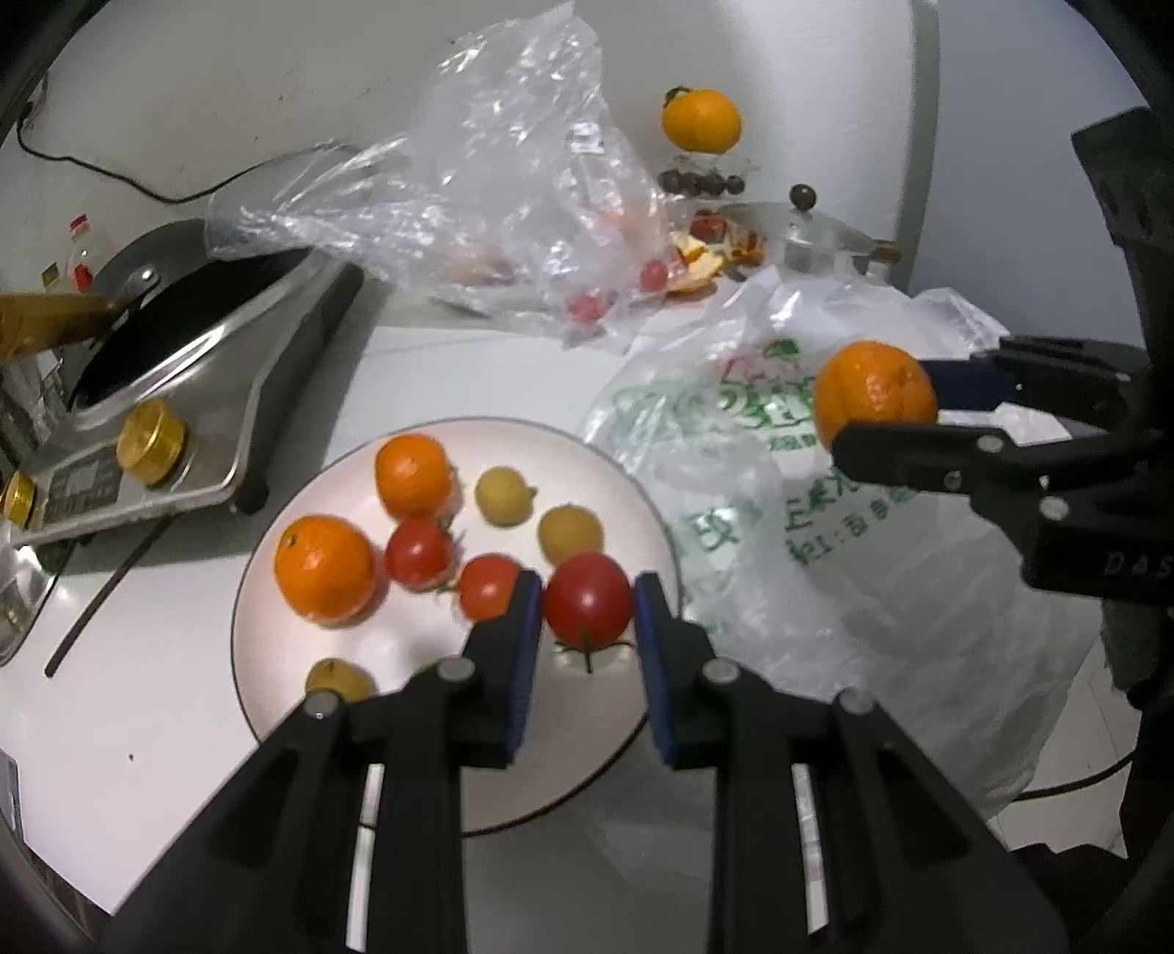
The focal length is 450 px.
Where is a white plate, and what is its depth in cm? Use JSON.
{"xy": [585, 720], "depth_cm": 13.0}
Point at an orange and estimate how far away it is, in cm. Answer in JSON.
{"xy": [870, 379], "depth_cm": 11.0}
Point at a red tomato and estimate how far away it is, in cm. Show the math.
Position in the image: (588, 591)
Edges: (565, 561), (612, 643)
Size in the image = sqrt((612 - 565)^2 + (643 - 561)^2) = 95 px
Physical size: about 2.6 cm
Distance from the camera = focal length * physical size / size in the image = 450 * 2.6 / 95 = 12.3 cm
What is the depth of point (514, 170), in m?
0.253
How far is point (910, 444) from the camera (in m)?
0.096
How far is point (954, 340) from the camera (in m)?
0.209
